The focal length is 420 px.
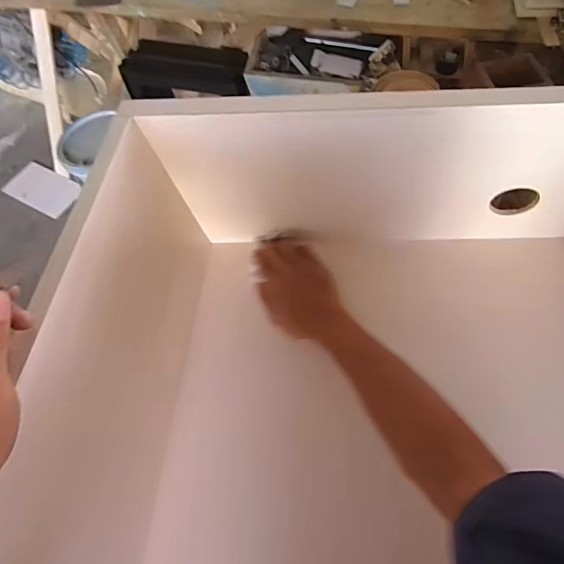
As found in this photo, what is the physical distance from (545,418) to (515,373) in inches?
2.51

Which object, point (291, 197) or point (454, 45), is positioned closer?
point (291, 197)

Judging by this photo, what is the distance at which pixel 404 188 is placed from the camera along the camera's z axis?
675 mm

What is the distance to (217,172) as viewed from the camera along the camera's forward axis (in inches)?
27.19

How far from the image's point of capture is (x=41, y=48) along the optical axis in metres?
1.679

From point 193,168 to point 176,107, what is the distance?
0.233m

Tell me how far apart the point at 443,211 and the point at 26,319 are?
1.838ft

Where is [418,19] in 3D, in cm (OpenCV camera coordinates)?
(34.5, -66.5, 94.4)

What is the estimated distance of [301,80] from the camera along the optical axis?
3.880 feet

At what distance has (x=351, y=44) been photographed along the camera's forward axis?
1.172 meters

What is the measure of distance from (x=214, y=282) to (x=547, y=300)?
1.624 ft

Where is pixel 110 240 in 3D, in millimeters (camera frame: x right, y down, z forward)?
(-165, -45, 448)

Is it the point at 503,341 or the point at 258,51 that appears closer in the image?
the point at 503,341

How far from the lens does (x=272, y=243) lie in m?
0.647

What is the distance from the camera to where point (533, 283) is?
578 mm

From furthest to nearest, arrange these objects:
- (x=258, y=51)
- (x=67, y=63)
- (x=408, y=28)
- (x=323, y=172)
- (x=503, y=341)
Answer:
(x=67, y=63)
(x=258, y=51)
(x=408, y=28)
(x=323, y=172)
(x=503, y=341)

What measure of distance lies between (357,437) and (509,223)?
408mm

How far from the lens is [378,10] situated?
983 mm

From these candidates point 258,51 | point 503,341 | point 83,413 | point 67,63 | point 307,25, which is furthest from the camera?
point 67,63

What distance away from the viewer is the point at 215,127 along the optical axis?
25.90 inches

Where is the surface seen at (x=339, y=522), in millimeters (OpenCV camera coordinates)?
(92, 340, 683)

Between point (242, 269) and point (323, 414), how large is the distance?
263 millimetres

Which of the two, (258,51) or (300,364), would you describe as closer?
(300,364)
